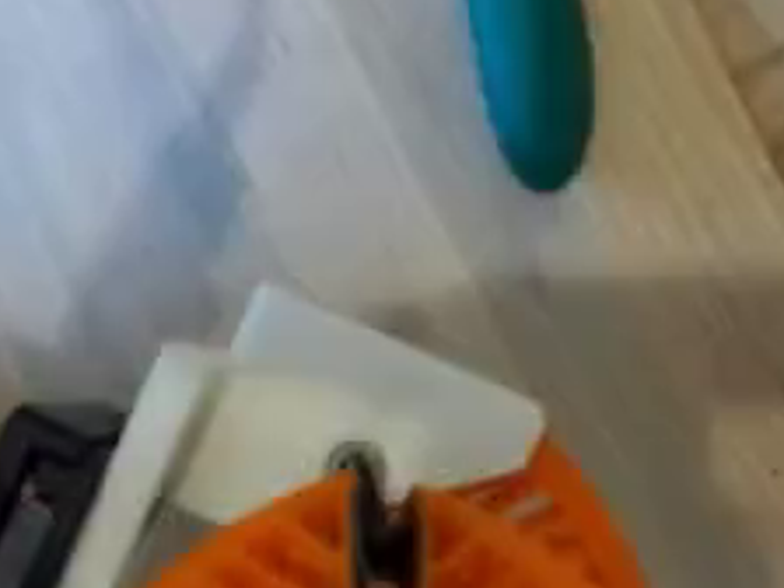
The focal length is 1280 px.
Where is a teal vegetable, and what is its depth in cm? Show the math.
Location: (523, 12)
Edge pixels: (470, 33), (583, 11)
Size in the image = sqrt((583 - 470)^2 + (33 - 11)^2) = 115 px
Actual size ≈ 3.1 cm
Depth = focal length * actual size / size in the image = 1280 * 3.1 / 115 = 34.5 cm
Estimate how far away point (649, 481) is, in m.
0.380
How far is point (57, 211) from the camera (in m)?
0.392
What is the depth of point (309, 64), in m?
0.378
